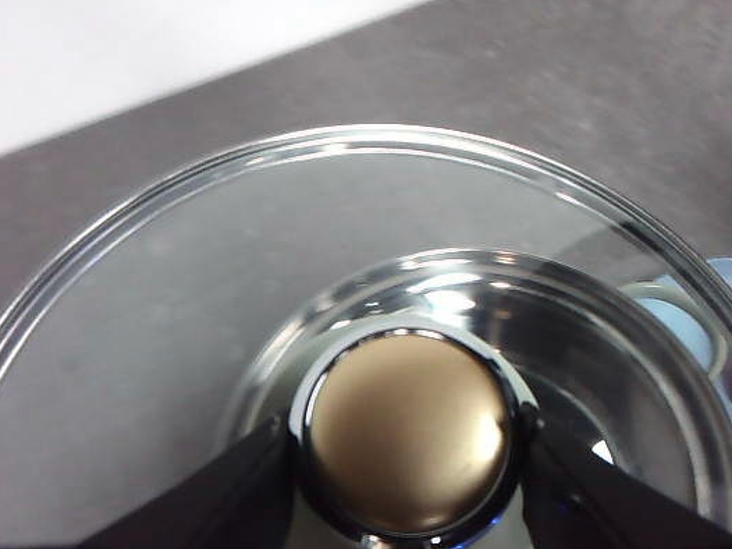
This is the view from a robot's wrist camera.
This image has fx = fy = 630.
Range to the surface at [283, 20]? (Unit: millimeters) 705 millimetres
Is the surface at [298, 538] nearer to the camera than the surface at [75, 220], or the other way round? the surface at [298, 538]
Give me the depth of the surface at [696, 215]. (Unit: millimeters) 540 millimetres
Estimate depth: the surface at [280, 240]. (Unit: millimeters) 542 millimetres
Work out how far the surface at [464, 11] is from the camera's viewpoint. (Unit: millimeters) 766 millimetres
